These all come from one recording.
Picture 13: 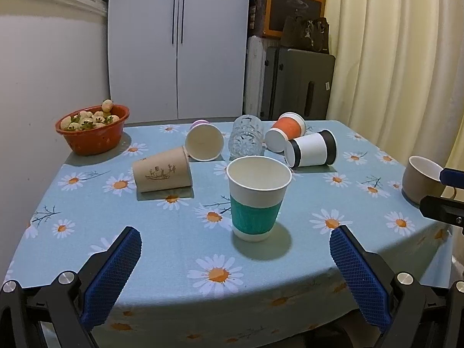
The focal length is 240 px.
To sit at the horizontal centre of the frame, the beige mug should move left.
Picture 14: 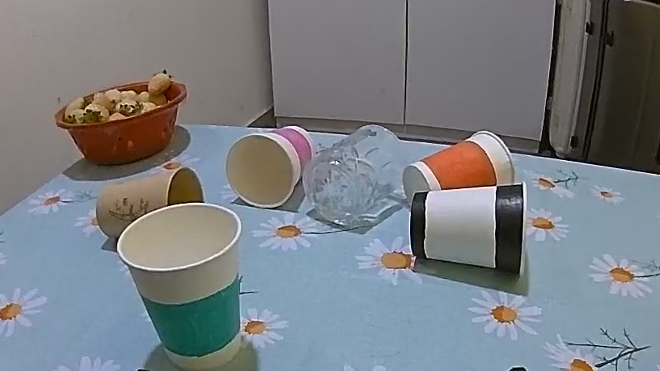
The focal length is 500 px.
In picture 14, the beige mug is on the left.
